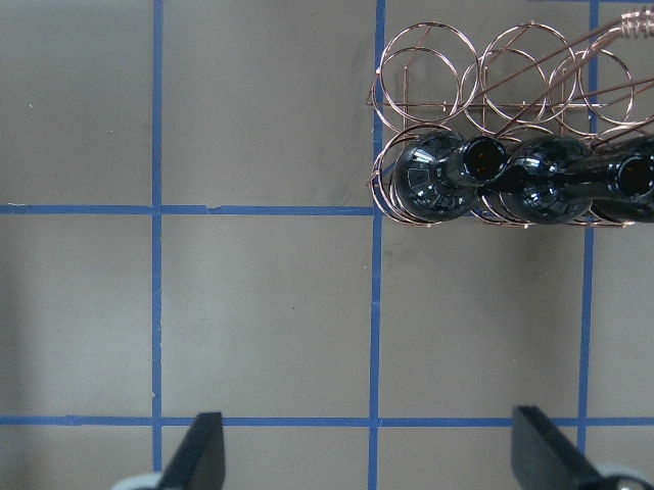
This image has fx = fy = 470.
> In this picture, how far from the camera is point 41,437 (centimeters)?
53.7
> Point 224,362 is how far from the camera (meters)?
0.535
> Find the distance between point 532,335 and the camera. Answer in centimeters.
53.7
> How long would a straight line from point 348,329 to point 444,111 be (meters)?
0.265
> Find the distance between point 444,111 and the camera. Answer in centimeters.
52.3
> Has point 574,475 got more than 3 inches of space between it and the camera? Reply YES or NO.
YES.
